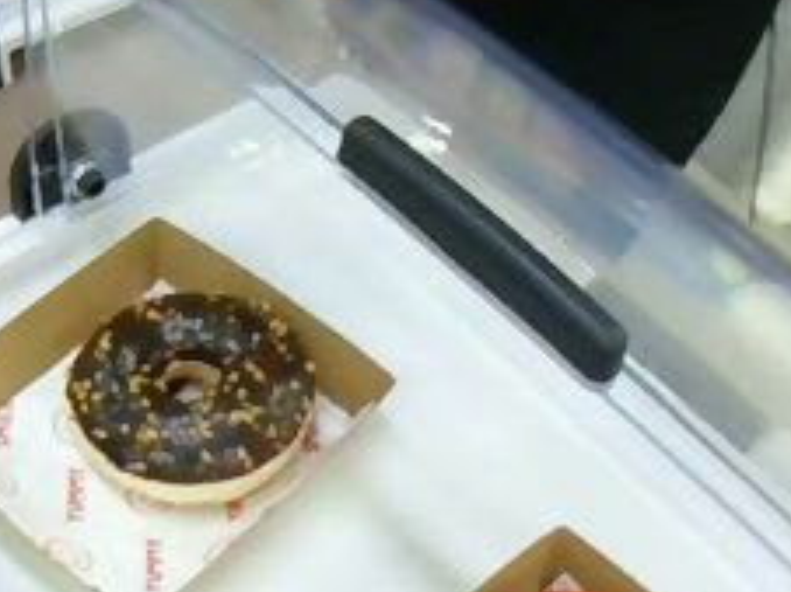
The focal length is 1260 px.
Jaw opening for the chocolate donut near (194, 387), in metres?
0.093 metres

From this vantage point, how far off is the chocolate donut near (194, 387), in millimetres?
480 millimetres

